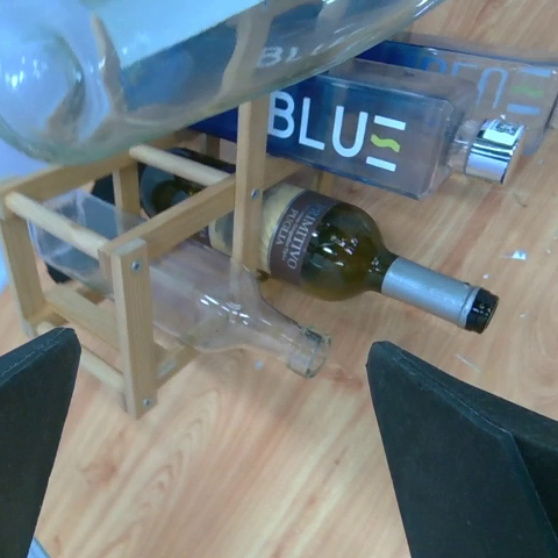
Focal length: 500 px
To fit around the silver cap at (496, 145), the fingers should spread 1 inch.
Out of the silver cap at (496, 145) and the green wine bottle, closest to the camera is the silver cap.
